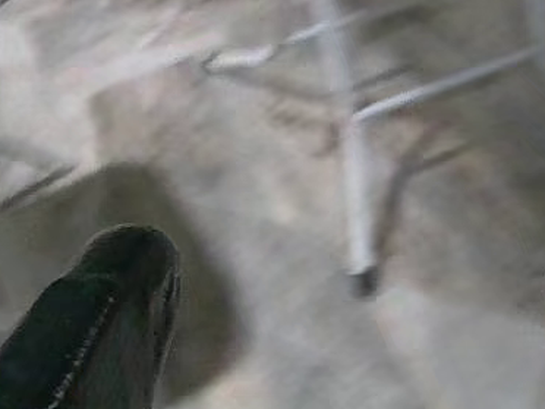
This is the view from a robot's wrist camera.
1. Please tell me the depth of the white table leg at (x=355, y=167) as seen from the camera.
That's 84 centimeters.
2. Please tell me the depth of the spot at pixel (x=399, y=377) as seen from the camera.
That's 75 centimeters.
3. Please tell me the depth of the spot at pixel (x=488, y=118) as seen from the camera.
That's 99 centimeters.
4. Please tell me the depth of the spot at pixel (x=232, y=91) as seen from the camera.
That's 112 centimeters.
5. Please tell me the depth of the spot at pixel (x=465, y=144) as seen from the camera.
That's 96 centimeters.
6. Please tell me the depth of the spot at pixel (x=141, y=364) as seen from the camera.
That's 8 centimeters.
